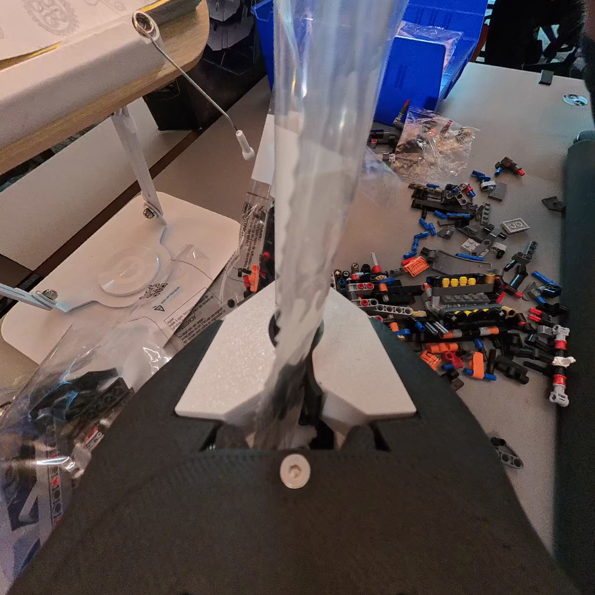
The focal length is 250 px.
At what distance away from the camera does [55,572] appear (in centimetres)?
4.0

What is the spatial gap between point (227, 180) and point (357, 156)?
1.080ft

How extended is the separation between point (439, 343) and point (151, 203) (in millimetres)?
331

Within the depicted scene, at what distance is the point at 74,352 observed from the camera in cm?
23.2

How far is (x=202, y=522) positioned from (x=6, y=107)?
0.592ft

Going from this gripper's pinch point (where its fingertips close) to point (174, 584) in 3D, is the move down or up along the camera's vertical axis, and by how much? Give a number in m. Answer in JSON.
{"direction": "down", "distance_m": 0.058}

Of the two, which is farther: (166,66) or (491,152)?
(491,152)

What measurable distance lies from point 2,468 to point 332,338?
279mm

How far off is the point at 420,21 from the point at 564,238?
0.433 meters

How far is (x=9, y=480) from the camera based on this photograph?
183 millimetres

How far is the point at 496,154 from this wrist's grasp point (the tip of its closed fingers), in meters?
0.391

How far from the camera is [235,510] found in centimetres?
4.4

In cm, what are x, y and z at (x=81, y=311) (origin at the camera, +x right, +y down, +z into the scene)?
(-21.8, 1.5, 25.3)

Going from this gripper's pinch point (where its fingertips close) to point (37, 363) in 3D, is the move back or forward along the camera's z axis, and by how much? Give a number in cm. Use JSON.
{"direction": "forward", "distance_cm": 7.9}

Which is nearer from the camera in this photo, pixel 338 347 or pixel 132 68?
pixel 338 347

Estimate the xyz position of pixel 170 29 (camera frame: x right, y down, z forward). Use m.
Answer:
(-0.084, -0.177, 0.165)

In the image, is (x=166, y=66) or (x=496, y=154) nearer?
(x=166, y=66)

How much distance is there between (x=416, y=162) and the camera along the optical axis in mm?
330

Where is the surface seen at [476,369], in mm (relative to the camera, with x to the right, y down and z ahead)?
(152, 61, 213)

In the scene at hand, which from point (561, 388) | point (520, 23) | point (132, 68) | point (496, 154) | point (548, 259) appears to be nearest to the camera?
point (132, 68)

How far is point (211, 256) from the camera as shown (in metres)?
0.281

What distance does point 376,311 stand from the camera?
0.218 metres

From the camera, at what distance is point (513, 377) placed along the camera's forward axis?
21.3 centimetres

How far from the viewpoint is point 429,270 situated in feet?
0.880

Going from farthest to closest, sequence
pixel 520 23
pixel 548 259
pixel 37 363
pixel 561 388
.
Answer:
pixel 520 23 → pixel 548 259 → pixel 37 363 → pixel 561 388

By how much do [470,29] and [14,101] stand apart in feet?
1.973

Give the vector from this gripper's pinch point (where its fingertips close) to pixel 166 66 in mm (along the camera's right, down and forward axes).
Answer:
(-87, -138, 14)
